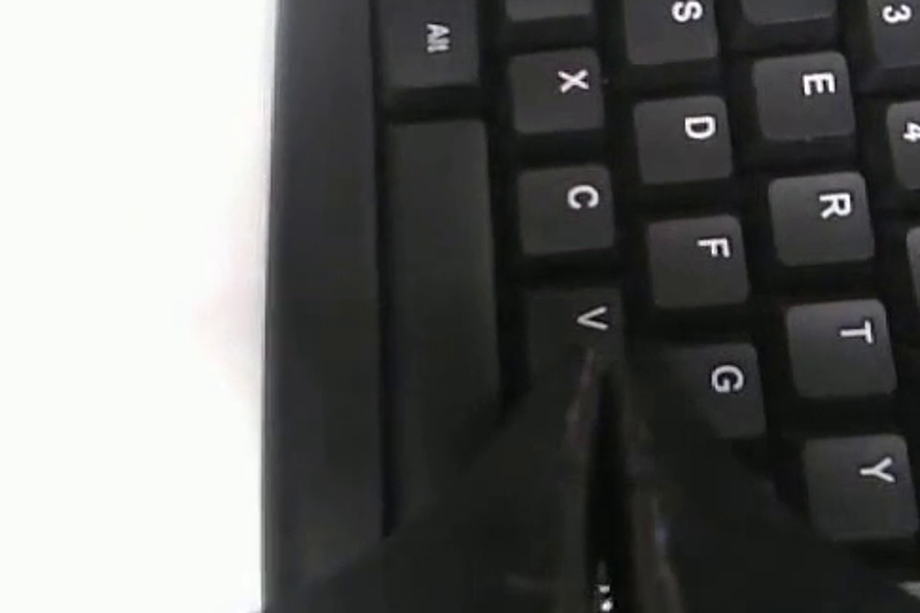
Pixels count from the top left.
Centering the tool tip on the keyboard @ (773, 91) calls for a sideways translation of 2.7 cm right.
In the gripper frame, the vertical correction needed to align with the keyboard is 3.9 cm up.
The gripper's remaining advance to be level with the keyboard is 4.0 cm.
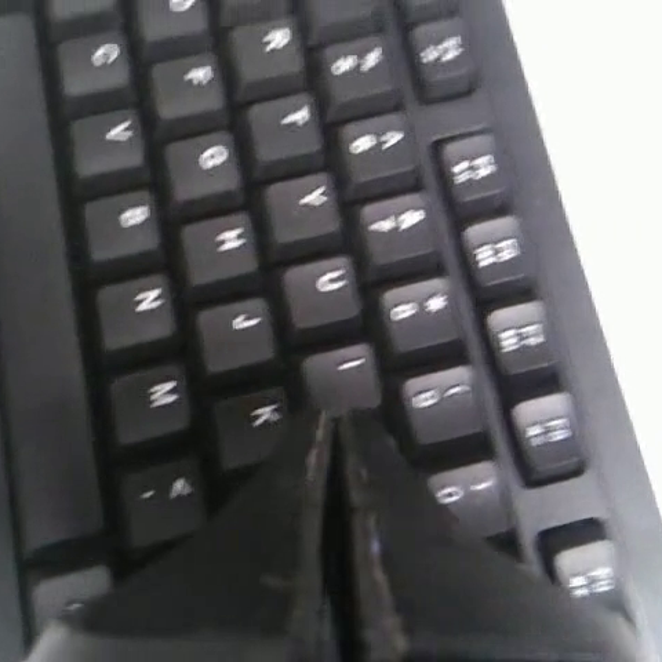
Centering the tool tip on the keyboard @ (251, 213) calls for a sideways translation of 1.7 cm left.
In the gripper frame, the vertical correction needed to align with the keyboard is 4.0 cm up.
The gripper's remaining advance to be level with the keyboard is 4.4 cm.
